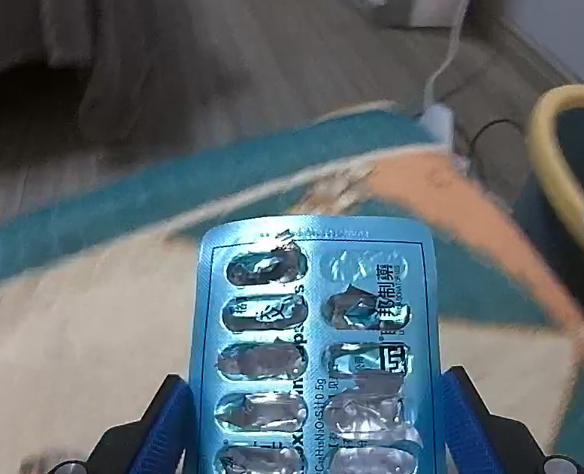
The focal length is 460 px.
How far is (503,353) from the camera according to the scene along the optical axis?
212mm

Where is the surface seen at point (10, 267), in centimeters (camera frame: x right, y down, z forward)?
(-16.5, 1.5, 23.4)

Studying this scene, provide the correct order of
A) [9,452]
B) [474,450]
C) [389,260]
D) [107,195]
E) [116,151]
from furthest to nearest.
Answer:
[116,151]
[107,195]
[9,452]
[389,260]
[474,450]

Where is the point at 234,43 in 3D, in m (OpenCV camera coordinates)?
(-0.118, -0.386, 0.865)

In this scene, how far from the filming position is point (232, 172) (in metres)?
0.277

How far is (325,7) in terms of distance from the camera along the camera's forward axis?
998mm

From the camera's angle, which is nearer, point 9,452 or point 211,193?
point 9,452

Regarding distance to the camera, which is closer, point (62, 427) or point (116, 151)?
point (62, 427)

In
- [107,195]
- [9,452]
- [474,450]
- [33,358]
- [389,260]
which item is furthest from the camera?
[107,195]

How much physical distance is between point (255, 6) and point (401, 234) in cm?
102.6

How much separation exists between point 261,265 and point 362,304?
0.096ft

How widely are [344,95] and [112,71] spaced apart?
37.9 cm

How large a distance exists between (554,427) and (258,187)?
0.685 ft

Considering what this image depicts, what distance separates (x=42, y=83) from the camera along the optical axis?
781mm

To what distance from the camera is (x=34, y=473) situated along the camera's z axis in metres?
0.176

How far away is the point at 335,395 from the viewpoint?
10.7 cm

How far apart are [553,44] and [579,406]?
84.1 centimetres

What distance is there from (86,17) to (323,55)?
461 mm

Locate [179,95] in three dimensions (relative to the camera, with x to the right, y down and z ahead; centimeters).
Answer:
(-19.3, -24.2, 74.7)

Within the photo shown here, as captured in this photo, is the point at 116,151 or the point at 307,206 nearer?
the point at 307,206

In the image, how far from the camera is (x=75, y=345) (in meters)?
0.214

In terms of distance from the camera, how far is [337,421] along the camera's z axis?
104mm

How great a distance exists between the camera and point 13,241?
0.797 ft
